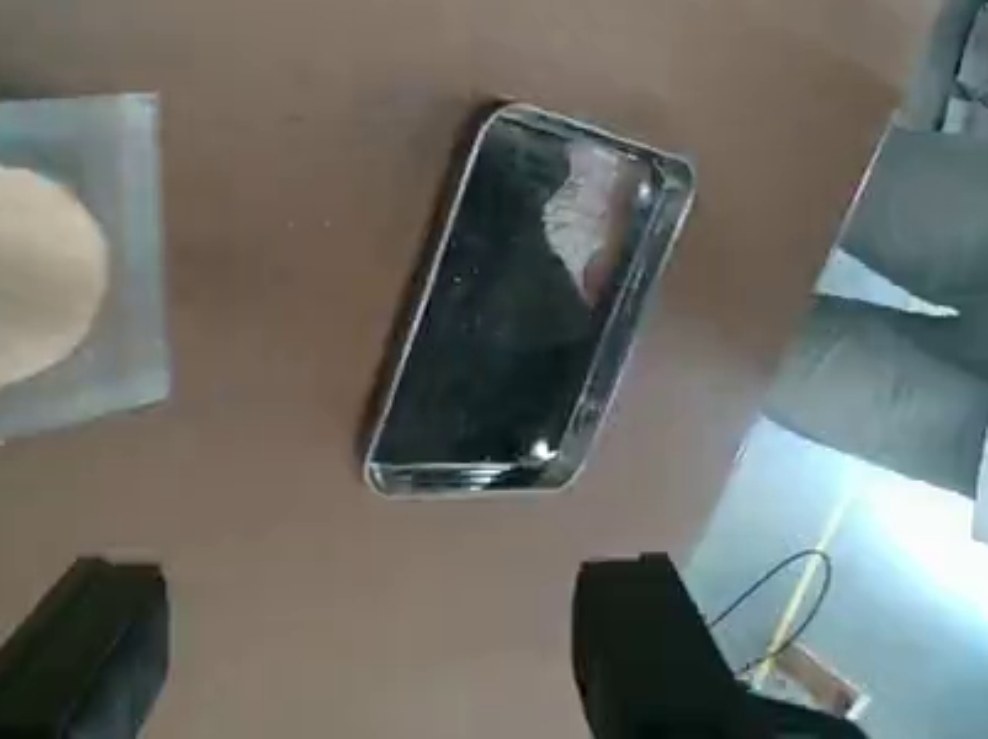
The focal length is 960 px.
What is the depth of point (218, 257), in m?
0.503
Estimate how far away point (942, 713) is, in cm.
381.3
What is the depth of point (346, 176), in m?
0.529
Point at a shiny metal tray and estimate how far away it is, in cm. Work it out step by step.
Pixel: (555, 235)
Edges: (460, 493), (595, 128)
Span in pixels = sqrt((595 - 460)**2 + (493 - 128)**2) = 389 px
Real span ~ 26.5 cm
Depth = focal length * real span / span in pixels = 960 * 26.5 / 389 = 65.4 cm
